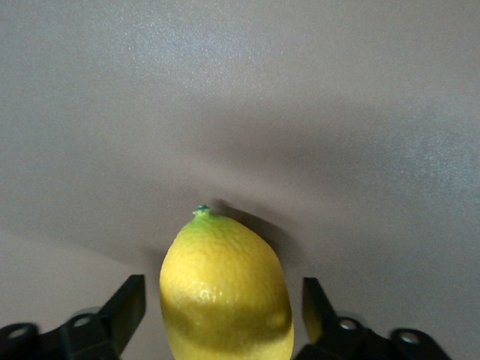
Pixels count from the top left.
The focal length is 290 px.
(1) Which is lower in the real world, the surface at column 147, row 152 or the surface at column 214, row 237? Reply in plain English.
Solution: The surface at column 147, row 152 is lower.
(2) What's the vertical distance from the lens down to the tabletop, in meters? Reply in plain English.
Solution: It's 0.151 meters up.
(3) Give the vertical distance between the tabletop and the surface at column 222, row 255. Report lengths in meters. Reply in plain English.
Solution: Its height is 0.045 meters.
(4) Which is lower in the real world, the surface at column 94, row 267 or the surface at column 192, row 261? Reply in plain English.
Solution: It's the surface at column 94, row 267.
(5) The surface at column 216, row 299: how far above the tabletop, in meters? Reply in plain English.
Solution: It's 0.056 meters up.
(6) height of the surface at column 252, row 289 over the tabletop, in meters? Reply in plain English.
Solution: It's 0.052 meters up.
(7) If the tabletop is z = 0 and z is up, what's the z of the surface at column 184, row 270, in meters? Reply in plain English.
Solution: Its height is 0.048 meters.
